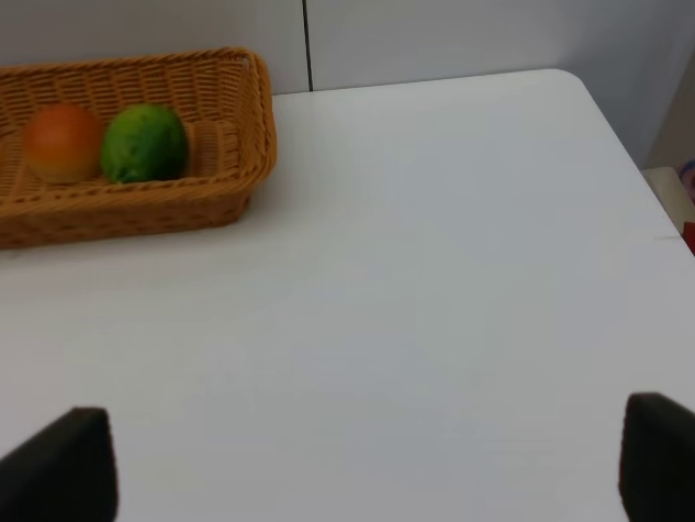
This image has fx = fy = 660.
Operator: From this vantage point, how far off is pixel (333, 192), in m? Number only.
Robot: 0.547
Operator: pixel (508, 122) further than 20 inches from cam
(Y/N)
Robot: Y
